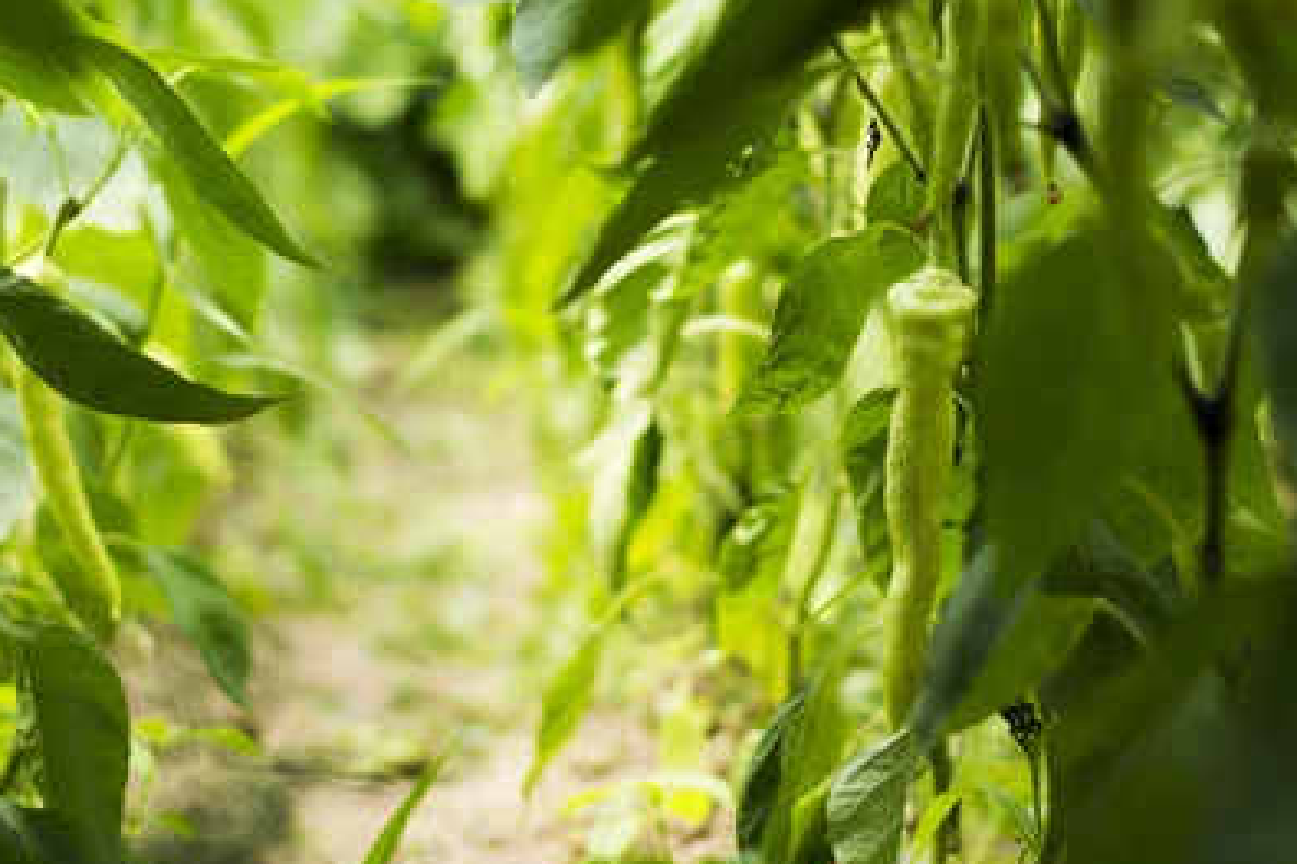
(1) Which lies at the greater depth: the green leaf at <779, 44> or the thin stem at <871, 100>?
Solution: The thin stem
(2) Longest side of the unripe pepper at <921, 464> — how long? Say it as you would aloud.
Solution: Fifteen centimetres
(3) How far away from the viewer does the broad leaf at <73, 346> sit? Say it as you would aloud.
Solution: One hundred centimetres
